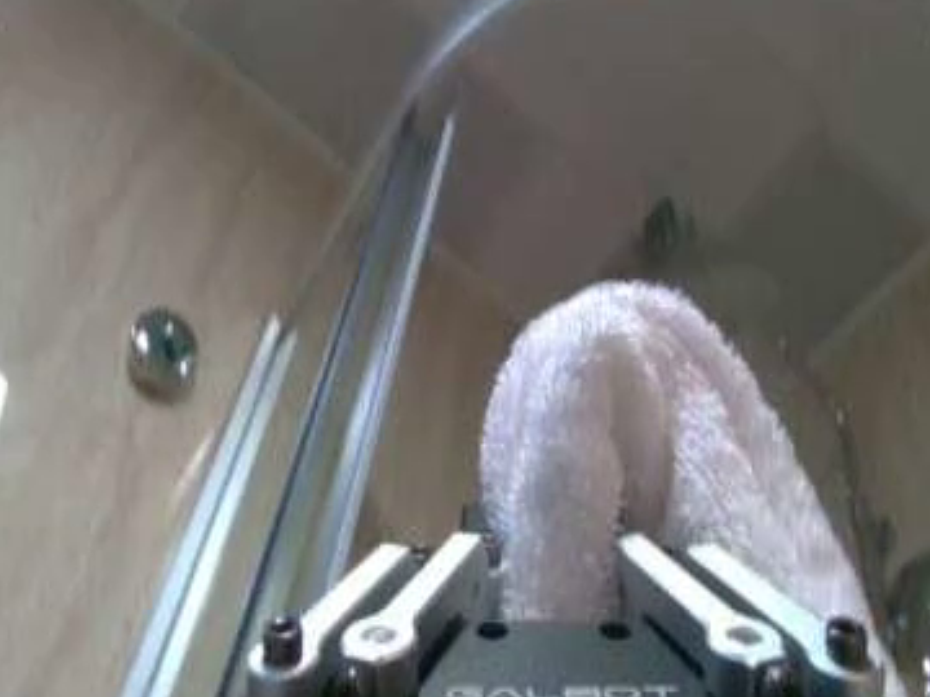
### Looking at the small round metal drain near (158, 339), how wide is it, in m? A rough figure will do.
0.09

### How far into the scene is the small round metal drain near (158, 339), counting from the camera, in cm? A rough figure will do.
114

